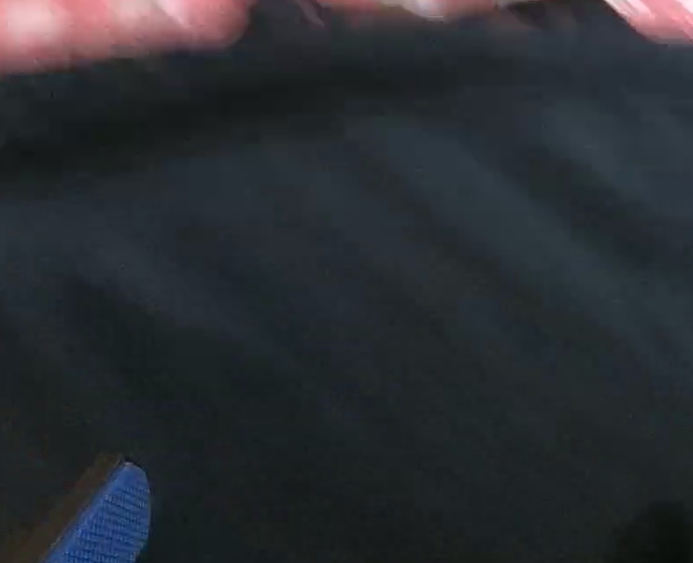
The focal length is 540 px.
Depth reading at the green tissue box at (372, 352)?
No green tissue box in view, so I can't say.
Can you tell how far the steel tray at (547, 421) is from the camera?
There isn't a steel tray in this view.
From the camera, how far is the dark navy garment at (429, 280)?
about 0.127 m
